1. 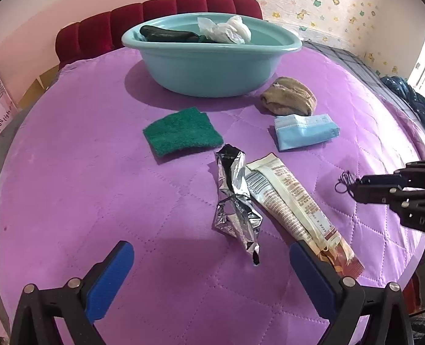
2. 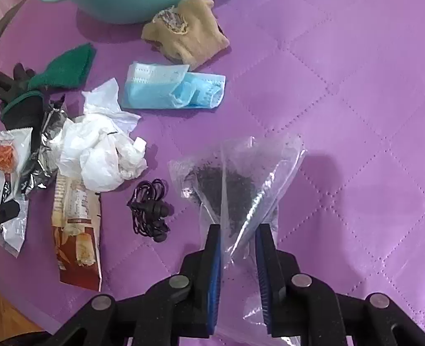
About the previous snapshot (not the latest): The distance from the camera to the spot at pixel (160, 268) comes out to 0.13 m.
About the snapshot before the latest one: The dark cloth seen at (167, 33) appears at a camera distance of 0.23 m.
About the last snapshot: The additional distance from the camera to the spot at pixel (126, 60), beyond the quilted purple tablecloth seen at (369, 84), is 0.07 m.
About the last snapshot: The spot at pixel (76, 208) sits 0.18 m from the camera.
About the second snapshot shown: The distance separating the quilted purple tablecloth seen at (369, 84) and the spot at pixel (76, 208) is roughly 0.25 m.
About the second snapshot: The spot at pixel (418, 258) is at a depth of 0.13 m.
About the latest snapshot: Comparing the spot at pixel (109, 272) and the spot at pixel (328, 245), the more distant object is the spot at pixel (109, 272).
